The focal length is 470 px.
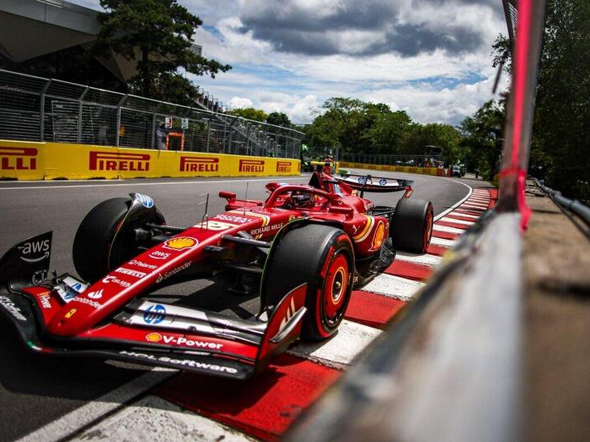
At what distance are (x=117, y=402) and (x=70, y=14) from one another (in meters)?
31.2

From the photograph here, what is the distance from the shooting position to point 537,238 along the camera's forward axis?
921 mm

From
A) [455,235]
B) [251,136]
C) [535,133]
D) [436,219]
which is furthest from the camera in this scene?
[251,136]

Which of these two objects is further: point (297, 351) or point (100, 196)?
point (100, 196)

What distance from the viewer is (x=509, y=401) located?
44 cm

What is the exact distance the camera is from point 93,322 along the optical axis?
244 centimetres

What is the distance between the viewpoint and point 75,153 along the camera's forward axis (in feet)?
41.0

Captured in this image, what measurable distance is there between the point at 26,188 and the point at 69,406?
872cm

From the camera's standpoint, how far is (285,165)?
24.5m

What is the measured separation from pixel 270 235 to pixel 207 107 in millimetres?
35731

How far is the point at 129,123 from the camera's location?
1477 cm

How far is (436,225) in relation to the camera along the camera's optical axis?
8.77 m

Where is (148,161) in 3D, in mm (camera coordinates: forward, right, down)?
(14875, -4695, -1920)

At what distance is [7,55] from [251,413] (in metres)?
35.2

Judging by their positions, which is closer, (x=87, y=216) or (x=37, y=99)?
(x=87, y=216)

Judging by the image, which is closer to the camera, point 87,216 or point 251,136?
point 87,216

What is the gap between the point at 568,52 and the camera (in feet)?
30.0

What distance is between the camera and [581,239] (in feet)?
3.30

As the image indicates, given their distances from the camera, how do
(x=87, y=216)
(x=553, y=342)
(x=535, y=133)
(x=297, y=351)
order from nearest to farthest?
1. (x=553, y=342)
2. (x=297, y=351)
3. (x=87, y=216)
4. (x=535, y=133)

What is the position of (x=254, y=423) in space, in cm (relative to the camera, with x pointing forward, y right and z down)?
(211, -18, 92)

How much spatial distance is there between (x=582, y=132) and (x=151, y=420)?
32.7ft

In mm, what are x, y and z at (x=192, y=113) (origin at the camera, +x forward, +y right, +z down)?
(17390, -3829, -4043)

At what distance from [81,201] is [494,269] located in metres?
8.58
